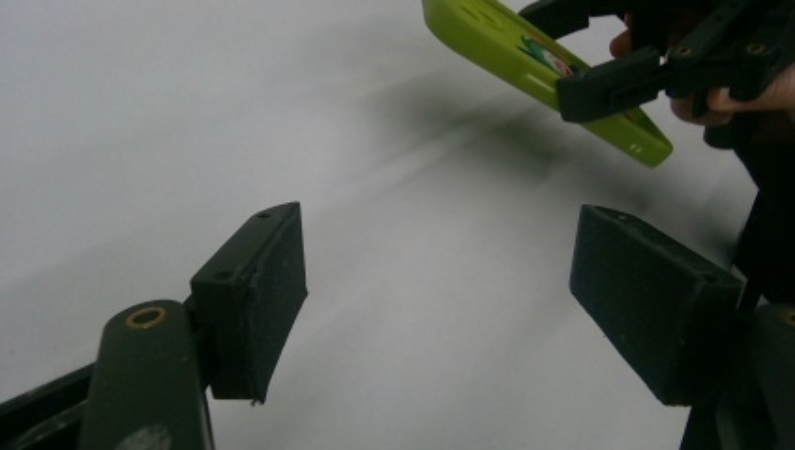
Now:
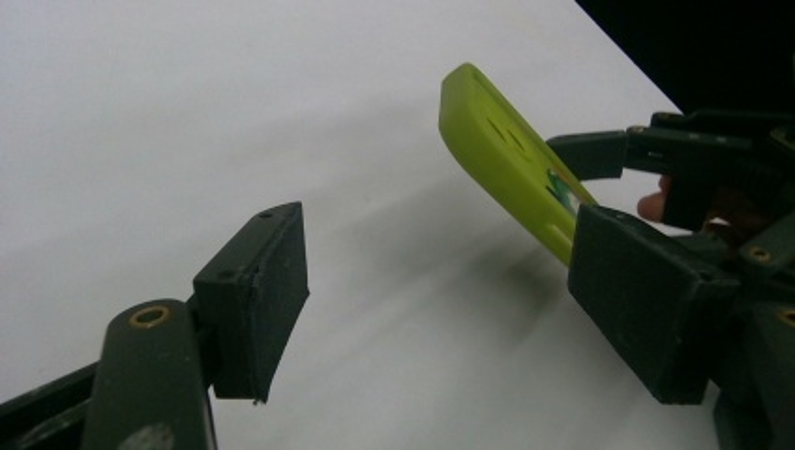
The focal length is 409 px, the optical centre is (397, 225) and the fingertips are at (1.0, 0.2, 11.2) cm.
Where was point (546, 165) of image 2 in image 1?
[519, 32]
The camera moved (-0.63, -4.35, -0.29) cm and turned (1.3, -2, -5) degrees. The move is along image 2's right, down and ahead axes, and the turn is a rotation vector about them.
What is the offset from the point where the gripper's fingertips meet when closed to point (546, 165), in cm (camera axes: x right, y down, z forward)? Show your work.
Match in image 1: (519, 32)
Lens distortion: small
Without the rotation = (519, 32) rotated by (-1.3, 2, 5) degrees = (549, 53)
Disparity in y = 53 - 165 = -112 px
Pixels from centre = 53 - 225 = -172 px
Depth = (focal length * move down - pixels from centre * move ahead) / disparity = (409 * (-4.35) - (-172) * (-0.29)) / (-112) = (-1779.15 - 49.88) / (-112) = -1829.03 / (-112) = 16.3 cm
Right of the camera = (x - centre x) * depth / focal length = (546 - 397) * 16.3 / 409 = 5.9 cm
Down from the camera = (y - centre y) * depth / focal length = (165 - 225) * 16.3 / 409 = -2.4 cm
Offset = (right, down, depth) - fingertips = (5.9, -2.4, 16.3) - (1.0, 0.2, 11.2) = (4.9, -2.6, 5.1) cm
If I closed now, would that point be between the fingertips? no
